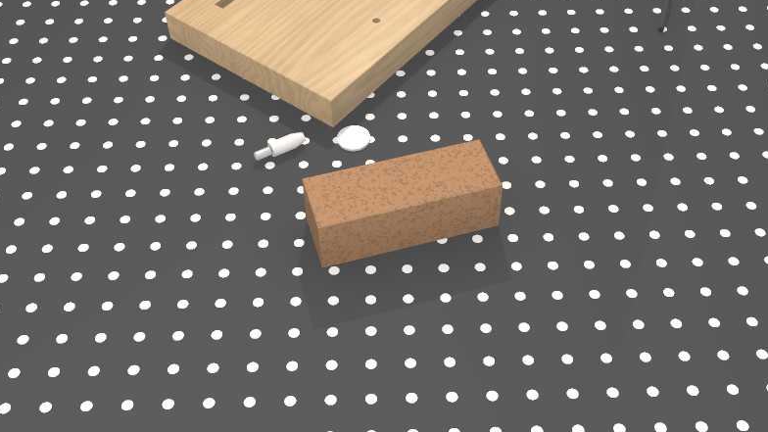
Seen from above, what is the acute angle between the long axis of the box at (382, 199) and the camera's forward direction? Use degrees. approximately 75°
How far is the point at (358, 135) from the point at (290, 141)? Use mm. approximately 43 millimeters
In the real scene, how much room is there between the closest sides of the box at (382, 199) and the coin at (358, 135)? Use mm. approximately 45 millimeters
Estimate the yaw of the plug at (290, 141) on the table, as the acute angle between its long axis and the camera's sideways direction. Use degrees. approximately 30°
